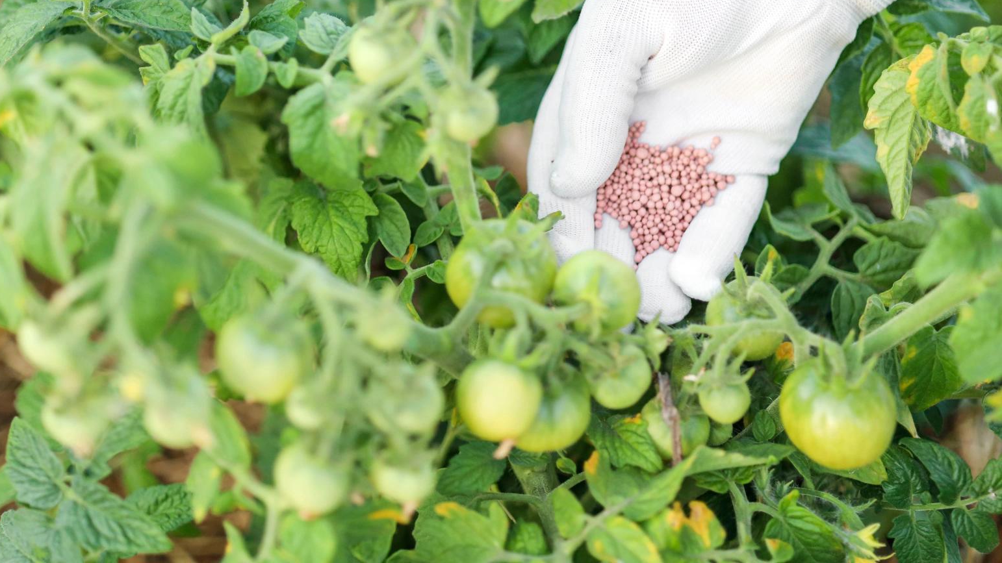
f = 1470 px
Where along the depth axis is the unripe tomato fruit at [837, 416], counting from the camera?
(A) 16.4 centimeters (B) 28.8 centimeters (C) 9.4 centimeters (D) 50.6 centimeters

D

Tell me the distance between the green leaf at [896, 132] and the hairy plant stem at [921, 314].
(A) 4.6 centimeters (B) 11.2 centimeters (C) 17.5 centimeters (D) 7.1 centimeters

B

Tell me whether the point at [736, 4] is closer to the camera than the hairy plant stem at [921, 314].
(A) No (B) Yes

A

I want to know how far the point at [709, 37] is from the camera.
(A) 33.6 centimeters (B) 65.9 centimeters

B

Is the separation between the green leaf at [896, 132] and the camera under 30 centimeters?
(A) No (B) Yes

A

